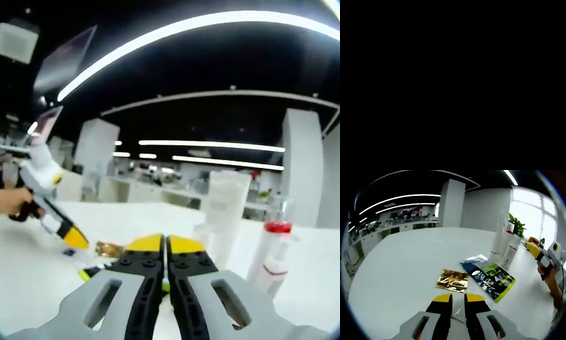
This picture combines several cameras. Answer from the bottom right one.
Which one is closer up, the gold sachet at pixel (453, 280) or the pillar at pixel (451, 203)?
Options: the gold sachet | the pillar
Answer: the gold sachet
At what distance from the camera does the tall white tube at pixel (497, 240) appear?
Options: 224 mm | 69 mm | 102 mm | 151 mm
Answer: 224 mm
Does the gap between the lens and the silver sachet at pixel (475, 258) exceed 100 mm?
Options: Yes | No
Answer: Yes
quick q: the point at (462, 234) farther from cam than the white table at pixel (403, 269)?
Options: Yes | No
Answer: Yes
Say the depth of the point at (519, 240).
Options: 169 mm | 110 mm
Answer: 169 mm
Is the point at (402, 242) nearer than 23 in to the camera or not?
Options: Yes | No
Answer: Yes
